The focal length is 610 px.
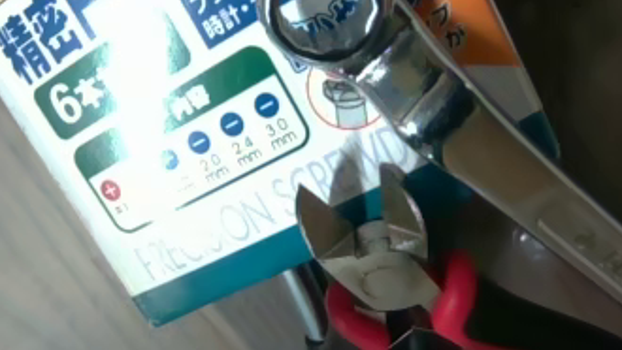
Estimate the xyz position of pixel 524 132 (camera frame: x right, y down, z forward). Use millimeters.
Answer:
(30, -6, 86)

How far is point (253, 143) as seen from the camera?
0.09m

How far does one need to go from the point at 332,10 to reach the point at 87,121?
4.3cm

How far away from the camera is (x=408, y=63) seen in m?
0.08

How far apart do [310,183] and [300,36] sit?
2.1 cm

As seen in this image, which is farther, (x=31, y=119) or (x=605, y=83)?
(x=605, y=83)

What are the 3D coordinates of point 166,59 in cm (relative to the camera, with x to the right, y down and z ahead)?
(-2.1, -1.7, 9.0)

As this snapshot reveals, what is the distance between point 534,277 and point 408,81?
0.252 feet

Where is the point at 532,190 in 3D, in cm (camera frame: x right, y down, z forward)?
(3.2, 0.2, 9.0)

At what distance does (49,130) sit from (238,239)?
36 mm

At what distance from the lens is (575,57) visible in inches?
4.81

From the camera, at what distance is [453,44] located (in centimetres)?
8.3

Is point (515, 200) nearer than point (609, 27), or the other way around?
point (515, 200)

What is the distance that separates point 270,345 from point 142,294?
0.201 feet

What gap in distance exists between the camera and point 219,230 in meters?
0.10

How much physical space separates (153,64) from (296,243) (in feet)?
0.11

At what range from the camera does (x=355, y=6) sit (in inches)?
3.23

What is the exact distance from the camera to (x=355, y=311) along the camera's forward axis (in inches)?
3.87

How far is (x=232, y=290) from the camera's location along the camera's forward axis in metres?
0.10

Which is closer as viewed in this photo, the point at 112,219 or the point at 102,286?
the point at 112,219

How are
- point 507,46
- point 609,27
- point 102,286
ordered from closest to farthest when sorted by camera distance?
point 507,46 < point 609,27 < point 102,286

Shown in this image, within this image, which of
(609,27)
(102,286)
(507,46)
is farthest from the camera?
(102,286)

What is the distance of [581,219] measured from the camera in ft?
0.31
